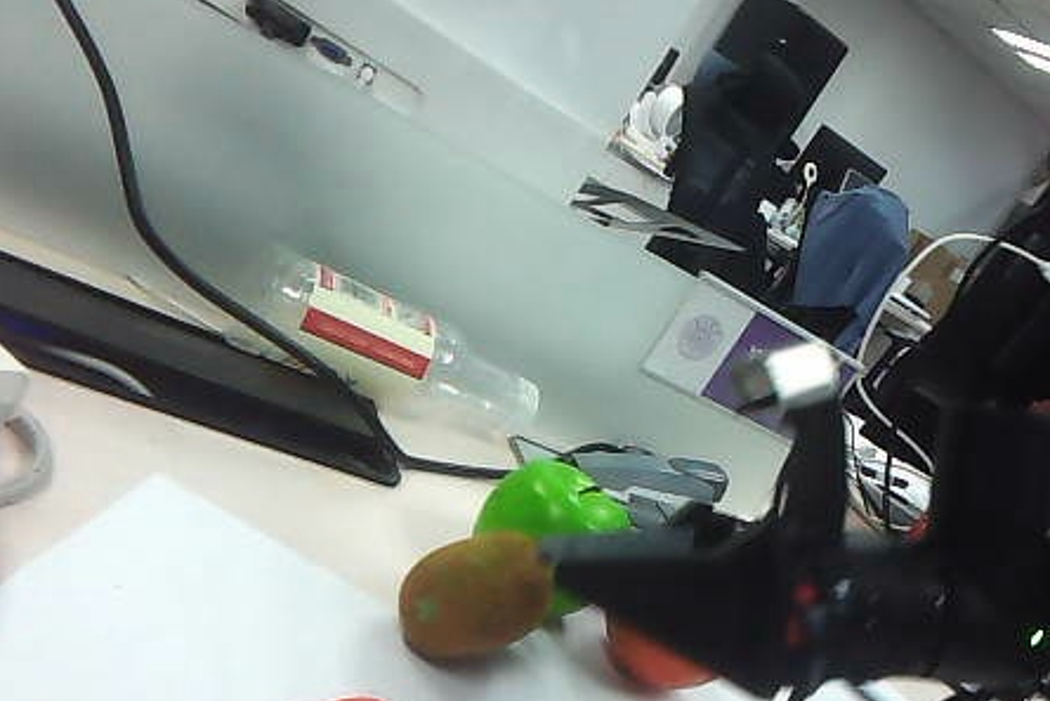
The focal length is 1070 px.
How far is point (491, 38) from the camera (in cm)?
79.9
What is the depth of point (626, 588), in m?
0.384
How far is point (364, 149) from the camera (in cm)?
66.7
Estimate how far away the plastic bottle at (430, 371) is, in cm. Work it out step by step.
Real size: about 19.4 cm
Endpoints: (270, 294), (532, 420)
Size in the image = sqrt((532 - 270)^2 + (420 - 294)^2) = 291 px
Distance = focal length * real size / size in the image = 1070 * 19.4 / 291 = 71.3 cm
